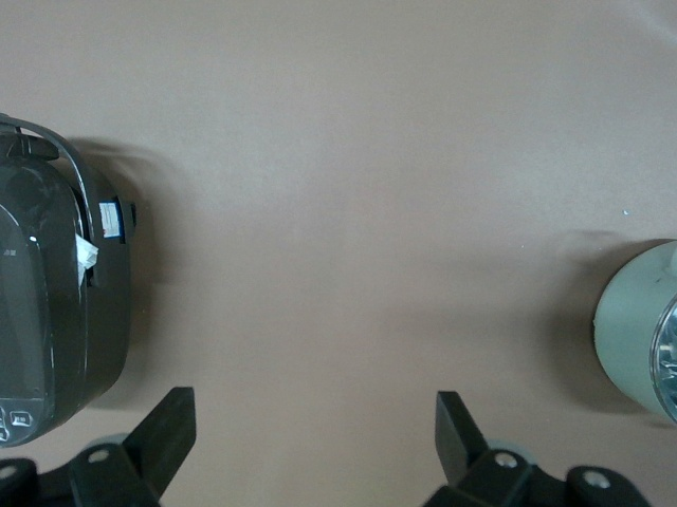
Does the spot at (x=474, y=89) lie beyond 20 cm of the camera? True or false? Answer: True
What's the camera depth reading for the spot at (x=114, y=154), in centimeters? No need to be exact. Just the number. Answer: 60
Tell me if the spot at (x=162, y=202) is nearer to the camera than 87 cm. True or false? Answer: True
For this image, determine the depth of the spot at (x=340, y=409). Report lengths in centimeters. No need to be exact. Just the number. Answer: 64
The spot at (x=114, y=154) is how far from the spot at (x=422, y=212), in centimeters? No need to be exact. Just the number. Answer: 46
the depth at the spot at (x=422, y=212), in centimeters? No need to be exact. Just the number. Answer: 59
